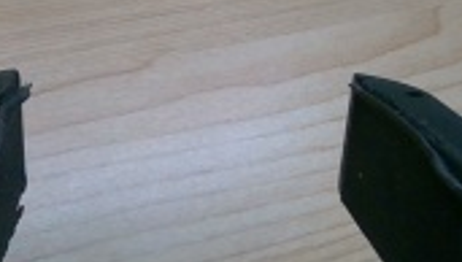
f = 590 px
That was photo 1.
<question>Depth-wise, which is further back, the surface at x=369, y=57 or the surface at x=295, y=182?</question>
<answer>surface at x=369, y=57</answer>
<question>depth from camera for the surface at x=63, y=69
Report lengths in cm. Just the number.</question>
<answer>18.3</answer>
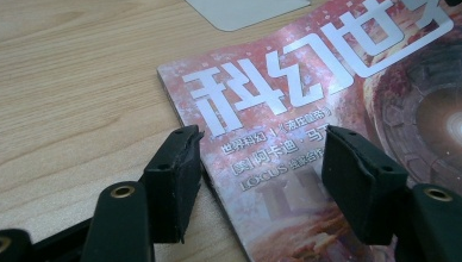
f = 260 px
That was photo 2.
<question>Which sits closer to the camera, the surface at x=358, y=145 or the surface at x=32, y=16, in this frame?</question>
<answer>surface at x=358, y=145</answer>
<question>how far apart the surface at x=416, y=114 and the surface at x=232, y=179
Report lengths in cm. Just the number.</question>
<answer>9.7</answer>
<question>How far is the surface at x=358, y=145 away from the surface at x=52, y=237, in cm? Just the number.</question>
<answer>8.5</answer>
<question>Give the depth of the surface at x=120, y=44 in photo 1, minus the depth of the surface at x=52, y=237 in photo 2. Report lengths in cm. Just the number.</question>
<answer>13.3</answer>
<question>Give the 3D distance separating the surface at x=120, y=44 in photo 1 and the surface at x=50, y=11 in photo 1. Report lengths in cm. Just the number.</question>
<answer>2.7</answer>
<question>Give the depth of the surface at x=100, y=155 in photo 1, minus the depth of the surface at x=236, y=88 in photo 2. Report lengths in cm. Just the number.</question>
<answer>4.1</answer>
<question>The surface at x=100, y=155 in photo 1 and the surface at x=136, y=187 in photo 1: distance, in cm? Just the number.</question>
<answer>1.4</answer>
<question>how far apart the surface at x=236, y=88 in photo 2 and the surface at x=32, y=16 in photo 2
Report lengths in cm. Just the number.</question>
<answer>13.5</answer>
